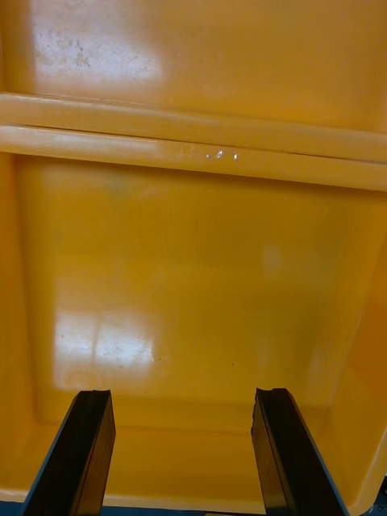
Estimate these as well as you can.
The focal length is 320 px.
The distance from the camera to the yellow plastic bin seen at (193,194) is 25 centimetres.
